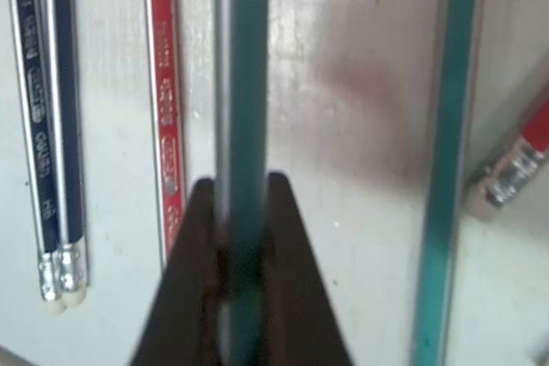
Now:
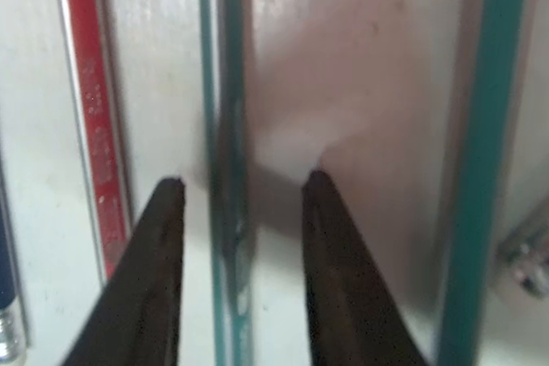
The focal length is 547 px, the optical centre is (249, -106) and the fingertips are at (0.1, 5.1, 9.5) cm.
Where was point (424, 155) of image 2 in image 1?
[413, 99]
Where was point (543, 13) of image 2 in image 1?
out of view
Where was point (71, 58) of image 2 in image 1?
[146, 26]
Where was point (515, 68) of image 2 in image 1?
[476, 27]
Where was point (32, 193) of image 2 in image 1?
[104, 143]
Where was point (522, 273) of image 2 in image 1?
[484, 189]
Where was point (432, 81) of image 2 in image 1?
[419, 40]
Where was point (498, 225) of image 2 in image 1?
[468, 156]
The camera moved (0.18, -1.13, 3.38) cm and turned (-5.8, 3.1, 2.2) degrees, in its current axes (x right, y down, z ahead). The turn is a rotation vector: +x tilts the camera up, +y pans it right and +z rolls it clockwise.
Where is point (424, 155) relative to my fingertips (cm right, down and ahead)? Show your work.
Same point in image 1: (413, 99)
Lens distortion: small
With the camera's turn undone = (413, 99) rotated by (5.8, -3.1, -2.2) degrees = (383, 30)
Disparity in y = 30 − 155 = -125 px
Pixels from centre = 30 − (-106) = 136 px
Depth = (focal length × move down − pixels from centre × move ahead) / disparity = (547 × (-1.13) − 136 × 3.38) / (-125) = (-618.11 − 459.68) / (-125) = -1077.79 / (-125) = 8.6 cm
Right of the camera ≈ 2.8 cm
Down from the camera ≈ 3.9 cm
Offset = (right, down, depth) − fingertips = (2.8, 3.9, 8.6) − (0.1, 5.1, 9.5) = (2.7, -1.2, -0.9) cm
Is that point where the fingertips would close? maybe
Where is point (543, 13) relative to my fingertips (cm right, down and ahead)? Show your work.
Same point in image 1: out of view, so can't triangulate
Estimated depth ≈ 7.7 cm
Right of the camera = (x − centre x) × depth / focal length = (543 − 249) × 7.7 / 547 = 4.1 cm
Down from the camera = (y − centre y) × depth / focal length = (13 − (-106)) × 7.7 / 547 = 1.7 cm
Offset = (right, down, depth) − fingertips = (4.1, 1.7, 7.7) − (0.1, 5.1, 9.5) = (4.0, -3.4, -1.8) cm
Is that point where the fingertips would close? no
